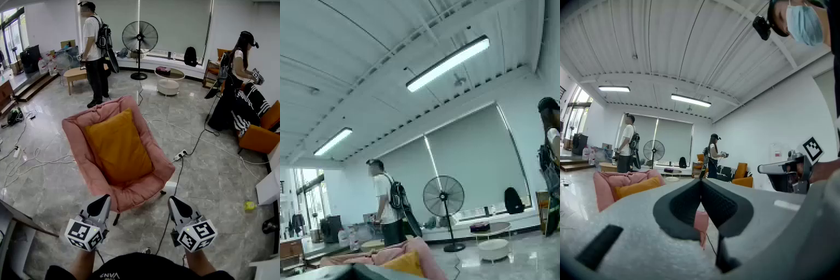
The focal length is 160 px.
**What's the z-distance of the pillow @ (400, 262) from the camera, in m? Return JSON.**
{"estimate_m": 0.65}

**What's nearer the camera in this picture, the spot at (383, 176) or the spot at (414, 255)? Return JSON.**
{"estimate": "spot at (414, 255)"}

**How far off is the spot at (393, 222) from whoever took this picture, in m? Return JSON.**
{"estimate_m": 2.04}

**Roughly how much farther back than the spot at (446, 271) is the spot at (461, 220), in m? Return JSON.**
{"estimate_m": 1.57}

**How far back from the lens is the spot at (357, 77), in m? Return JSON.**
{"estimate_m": 2.28}

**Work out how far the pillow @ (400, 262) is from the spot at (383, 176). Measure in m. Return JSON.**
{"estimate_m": 1.71}

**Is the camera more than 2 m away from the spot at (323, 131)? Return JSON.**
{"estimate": true}

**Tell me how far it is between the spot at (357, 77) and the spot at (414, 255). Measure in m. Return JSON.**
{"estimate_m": 2.35}

